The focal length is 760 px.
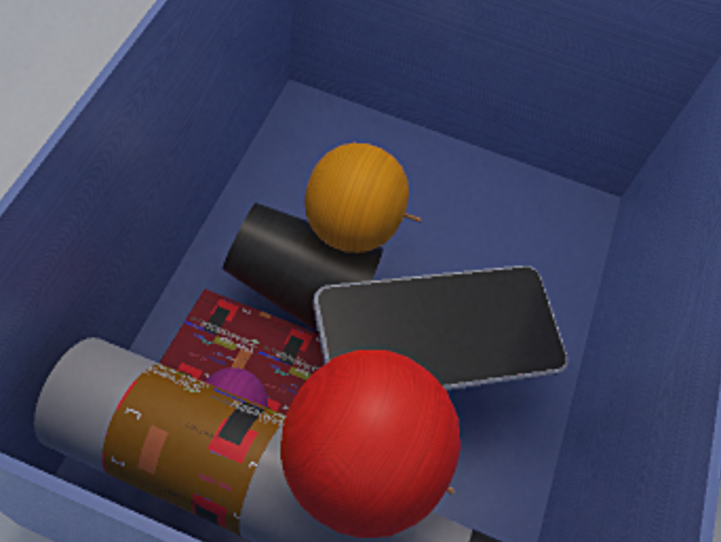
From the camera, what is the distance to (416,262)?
57.1cm

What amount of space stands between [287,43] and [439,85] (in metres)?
0.125

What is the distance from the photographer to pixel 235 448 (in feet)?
1.157

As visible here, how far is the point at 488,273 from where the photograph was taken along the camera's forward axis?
1.543 ft

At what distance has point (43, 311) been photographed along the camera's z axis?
0.373 meters

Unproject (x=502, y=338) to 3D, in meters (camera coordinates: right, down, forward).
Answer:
(0.084, 0.039, 0.453)

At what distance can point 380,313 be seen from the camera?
1.454 ft

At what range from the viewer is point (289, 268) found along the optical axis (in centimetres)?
45.8

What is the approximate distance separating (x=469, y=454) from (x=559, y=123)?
10.07 inches

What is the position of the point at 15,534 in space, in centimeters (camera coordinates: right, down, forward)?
(-20.5, 15.6, 45.3)

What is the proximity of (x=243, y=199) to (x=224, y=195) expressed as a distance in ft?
0.049

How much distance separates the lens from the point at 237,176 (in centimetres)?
59.2

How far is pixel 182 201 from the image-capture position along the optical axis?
0.505m

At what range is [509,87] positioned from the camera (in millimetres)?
568

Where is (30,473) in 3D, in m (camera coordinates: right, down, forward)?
(-0.113, 0.069, 0.259)
